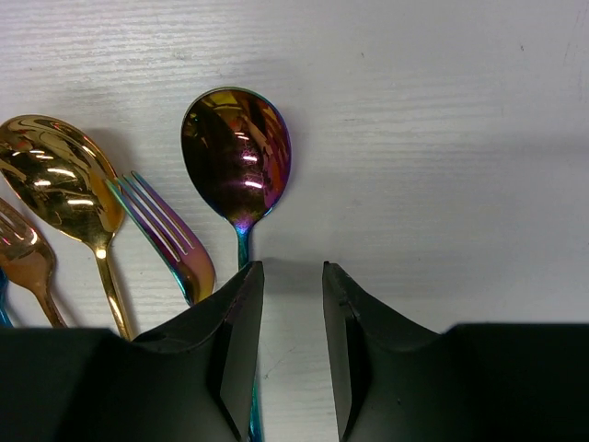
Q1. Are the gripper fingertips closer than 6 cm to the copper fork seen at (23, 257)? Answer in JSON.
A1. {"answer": false}

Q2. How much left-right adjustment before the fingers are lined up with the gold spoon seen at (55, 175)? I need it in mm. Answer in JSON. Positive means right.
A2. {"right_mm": -82}

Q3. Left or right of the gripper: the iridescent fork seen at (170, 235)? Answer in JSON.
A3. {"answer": "left"}

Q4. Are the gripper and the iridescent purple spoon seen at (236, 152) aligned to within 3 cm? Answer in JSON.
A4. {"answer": false}

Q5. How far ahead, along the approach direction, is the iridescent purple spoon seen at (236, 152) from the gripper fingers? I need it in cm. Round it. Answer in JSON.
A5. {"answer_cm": 2}

